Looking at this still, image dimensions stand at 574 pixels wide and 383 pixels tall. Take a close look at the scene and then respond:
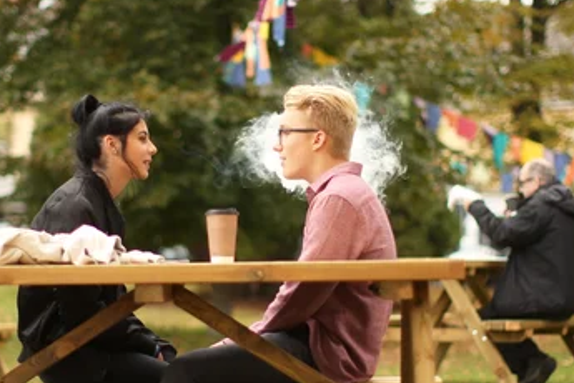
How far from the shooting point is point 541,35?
72.9ft

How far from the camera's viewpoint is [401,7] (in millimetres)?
20706

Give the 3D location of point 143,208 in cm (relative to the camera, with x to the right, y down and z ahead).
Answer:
(-168, 21, 1429)

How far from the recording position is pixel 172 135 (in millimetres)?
13720

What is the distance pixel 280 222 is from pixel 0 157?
13.4 feet

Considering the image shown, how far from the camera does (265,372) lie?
13.1ft

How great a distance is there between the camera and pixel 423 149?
1656 centimetres

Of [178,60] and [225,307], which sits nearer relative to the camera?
[178,60]

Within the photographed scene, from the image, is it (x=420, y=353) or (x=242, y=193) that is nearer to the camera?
(x=420, y=353)

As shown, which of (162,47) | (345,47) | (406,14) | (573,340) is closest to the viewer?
(573,340)

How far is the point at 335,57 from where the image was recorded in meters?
15.9

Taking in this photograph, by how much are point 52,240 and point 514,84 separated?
1734cm

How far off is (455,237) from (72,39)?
1225 centimetres

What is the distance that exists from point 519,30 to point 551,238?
508 inches

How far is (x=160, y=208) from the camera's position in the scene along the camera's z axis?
47.7 ft

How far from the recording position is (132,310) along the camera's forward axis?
3909mm

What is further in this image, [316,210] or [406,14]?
[406,14]

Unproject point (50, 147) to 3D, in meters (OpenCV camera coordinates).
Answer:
(-2.72, -0.51, 13.98)

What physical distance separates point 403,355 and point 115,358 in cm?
101

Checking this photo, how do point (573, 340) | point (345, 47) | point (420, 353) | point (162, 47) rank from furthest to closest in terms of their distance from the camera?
point (345, 47) > point (162, 47) > point (573, 340) > point (420, 353)

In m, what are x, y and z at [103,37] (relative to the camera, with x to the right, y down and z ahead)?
(-2.05, -1.72, 13.63)

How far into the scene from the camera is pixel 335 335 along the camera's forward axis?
4.04m

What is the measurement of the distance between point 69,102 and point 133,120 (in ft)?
29.1
